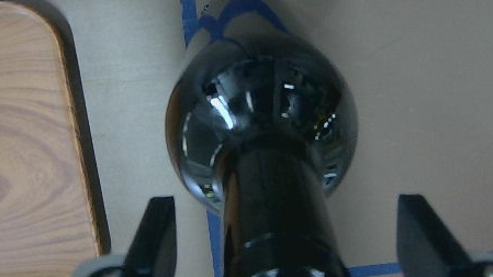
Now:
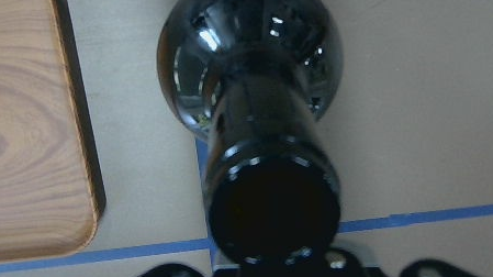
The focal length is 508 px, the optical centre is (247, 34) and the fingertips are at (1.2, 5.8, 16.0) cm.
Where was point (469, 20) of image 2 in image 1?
[483, 59]
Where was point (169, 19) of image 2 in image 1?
[180, 82]
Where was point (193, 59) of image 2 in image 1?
[204, 129]
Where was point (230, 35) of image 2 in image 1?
[243, 114]
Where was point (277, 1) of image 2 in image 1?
[288, 68]
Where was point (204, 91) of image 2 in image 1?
[216, 167]
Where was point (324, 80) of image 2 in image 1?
[339, 146]
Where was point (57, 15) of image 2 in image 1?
[64, 57]
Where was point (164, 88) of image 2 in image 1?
[171, 154]
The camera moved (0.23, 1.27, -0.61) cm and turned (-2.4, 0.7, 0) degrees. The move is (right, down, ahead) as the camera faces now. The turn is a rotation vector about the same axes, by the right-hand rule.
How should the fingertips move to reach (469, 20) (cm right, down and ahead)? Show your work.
In image 1: (483, 59)
Lens distortion: small
Corrected for the turn = (483, 59) rotated by (2.4, -0.7, 0) degrees = (475, 38)
Shift in y = 38 − 20 = 18 px
Pixels from centre = 38 − 34 = 4 px
Depth = (focal length × move down − pixels from centre × move ahead) / shift = (508 × 1.27 − 4 × (-0.61)) / 18 = (645.16 − (-2.44)) / 18 = 647.6 / 18 = 36.0 cm
Right of the camera = (x − centre x) × depth / focal length = (469 − 247) × 36.0 / 508 = 15.7 cm
Down from the camera = (y − centre y) × depth / focal length = (20 − 34) × 36.0 / 508 = -1.0 cm
Offset = (right, down, depth) − fingertips = (15.7, -1.0, 36.0) − (1.2, 5.8, 16.0) = (14.5, -6.8, 20.0) cm
Between the fingers? no
